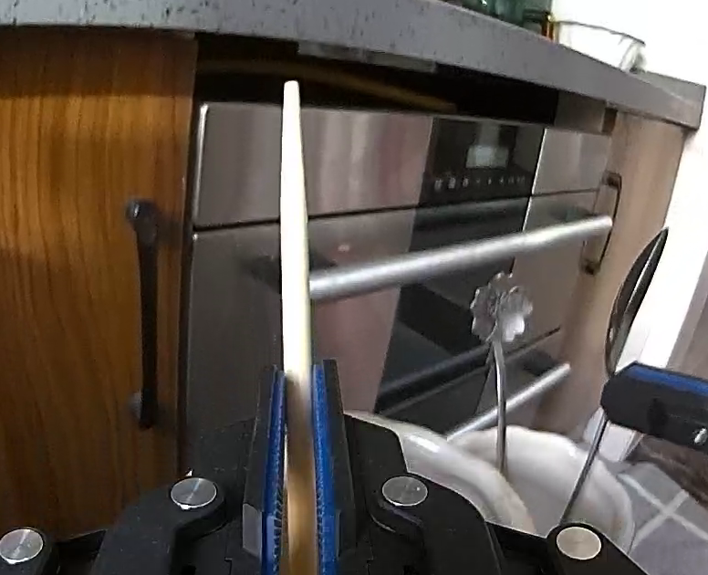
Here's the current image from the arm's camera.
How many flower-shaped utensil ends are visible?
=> Just one.
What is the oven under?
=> The oven is under the grey speckled countertop.
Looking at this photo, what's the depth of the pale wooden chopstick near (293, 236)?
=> 15.2 centimeters
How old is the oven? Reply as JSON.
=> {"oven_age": null, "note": "can't tell from the photo"}
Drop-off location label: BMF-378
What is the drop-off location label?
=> The drop-off location label is BMF-378.
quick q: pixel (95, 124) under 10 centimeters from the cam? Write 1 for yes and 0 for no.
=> 0
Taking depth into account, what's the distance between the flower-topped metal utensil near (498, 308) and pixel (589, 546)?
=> 14.9 centimeters
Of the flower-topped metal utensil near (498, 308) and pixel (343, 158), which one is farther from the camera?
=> pixel (343, 158)
